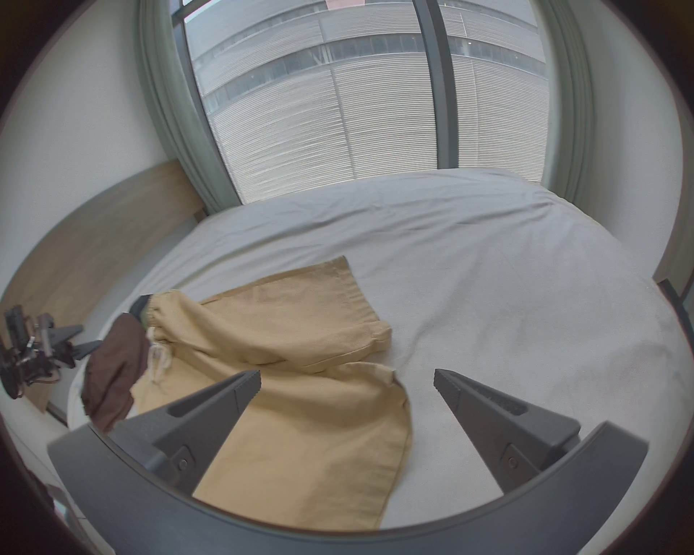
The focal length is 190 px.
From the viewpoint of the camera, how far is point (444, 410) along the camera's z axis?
157mm

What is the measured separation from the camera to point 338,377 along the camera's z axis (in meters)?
0.191

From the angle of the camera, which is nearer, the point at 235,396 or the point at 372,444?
the point at 235,396

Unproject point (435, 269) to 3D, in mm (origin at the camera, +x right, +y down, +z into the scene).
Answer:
(158, -15, 314)

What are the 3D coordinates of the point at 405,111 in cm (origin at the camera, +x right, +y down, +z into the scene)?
(33.3, -94.8, 82.2)

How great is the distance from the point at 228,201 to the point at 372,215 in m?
1.072

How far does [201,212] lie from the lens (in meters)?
1.063

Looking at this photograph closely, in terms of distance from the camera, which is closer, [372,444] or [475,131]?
[372,444]

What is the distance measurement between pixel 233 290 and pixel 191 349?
0.572 ft

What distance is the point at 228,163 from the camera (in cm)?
100.7

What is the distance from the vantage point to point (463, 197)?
52.8 centimetres

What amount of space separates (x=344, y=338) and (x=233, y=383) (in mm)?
147

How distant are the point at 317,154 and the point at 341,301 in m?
1.068

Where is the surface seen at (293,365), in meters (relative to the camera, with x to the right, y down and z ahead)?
(-0.062, 0.103, 0.204)

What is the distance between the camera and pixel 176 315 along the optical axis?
0.260 meters

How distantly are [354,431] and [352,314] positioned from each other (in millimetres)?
158

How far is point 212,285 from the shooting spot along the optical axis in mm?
426

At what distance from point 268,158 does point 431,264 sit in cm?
119.4

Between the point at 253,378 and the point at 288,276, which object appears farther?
the point at 288,276

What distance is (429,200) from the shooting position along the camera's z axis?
54.9 cm

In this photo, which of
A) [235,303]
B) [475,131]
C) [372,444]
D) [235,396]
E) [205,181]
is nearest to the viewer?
[235,396]

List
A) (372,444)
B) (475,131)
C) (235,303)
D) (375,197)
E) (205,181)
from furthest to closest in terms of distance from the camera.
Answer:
1. (205,181)
2. (475,131)
3. (375,197)
4. (235,303)
5. (372,444)

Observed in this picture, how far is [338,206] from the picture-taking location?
64.2cm
